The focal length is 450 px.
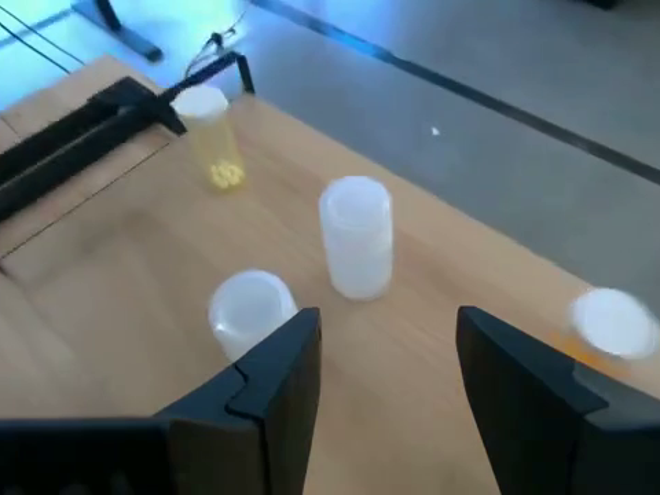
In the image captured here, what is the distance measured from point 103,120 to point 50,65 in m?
2.04

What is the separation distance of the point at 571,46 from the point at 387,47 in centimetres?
86.0

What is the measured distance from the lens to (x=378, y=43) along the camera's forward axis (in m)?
2.13

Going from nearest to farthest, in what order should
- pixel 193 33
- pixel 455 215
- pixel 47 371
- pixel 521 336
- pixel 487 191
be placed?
pixel 521 336 → pixel 455 215 → pixel 47 371 → pixel 487 191 → pixel 193 33

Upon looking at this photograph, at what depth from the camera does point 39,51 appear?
2227 mm

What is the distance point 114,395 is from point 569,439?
211 millimetres

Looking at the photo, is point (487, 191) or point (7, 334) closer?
point (7, 334)

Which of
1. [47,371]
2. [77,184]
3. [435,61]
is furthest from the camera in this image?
[435,61]

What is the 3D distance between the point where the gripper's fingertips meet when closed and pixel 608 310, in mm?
93

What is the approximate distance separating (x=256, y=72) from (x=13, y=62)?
1.18 meters

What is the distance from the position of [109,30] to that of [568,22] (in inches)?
90.31

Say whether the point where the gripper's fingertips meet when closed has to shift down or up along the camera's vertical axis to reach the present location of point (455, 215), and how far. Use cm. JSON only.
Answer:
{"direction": "up", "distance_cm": 3.8}

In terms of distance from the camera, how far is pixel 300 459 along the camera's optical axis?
0.267 ft

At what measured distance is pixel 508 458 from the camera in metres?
0.08

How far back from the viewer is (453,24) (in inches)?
86.02

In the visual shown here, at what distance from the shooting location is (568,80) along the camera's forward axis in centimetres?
187.6

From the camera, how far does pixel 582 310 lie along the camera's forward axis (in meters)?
0.15

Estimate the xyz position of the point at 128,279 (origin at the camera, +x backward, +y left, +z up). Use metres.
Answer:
(-0.249, 0.110, -0.018)

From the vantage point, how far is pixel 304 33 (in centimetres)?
221.8

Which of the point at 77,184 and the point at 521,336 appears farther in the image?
the point at 77,184

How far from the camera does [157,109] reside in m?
0.55

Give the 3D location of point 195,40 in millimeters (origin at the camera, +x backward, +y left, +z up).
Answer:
(-2233, 660, 1023)

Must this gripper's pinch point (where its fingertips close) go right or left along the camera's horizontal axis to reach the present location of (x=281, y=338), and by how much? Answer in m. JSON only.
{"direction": "left", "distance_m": 0.026}

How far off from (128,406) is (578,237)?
1.52m

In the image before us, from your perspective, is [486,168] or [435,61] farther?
[435,61]

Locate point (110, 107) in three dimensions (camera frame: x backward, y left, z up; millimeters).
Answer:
(-550, 264, 169)

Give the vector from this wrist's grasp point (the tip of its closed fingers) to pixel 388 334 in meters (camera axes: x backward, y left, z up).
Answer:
(-0.111, -0.013, -0.024)
